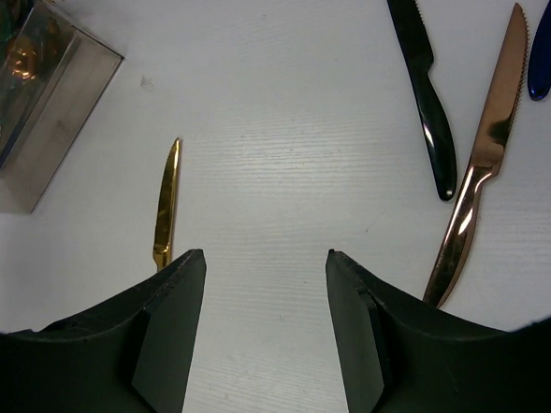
Q: Estimate how far from the lens the spot at pixel (x=352, y=68) is.
A: 0.294 m
Q: How far is the spot at pixel (x=472, y=296) from where the picture was taken?
A: 0.246 m
Q: Please tell me the depth of the spot at pixel (x=268, y=136) as seen from the camera.
A: 0.316 m
Q: Depth to the spot at pixel (x=453, y=342), please.
A: 0.047 m
Q: what is distance of the spot at pixel (x=526, y=14) to the camera
A: 0.250 m
Q: What's the depth of the spot at pixel (x=240, y=404) in this frame?
A: 0.302 m
Q: Not the pixel distance, the real one: how far is the spot at pixel (x=356, y=293) from the spot at pixel (x=352, y=68)?
A: 0.241 m
Q: What is the depth value of the spot at pixel (x=356, y=293)?
A: 0.097 m
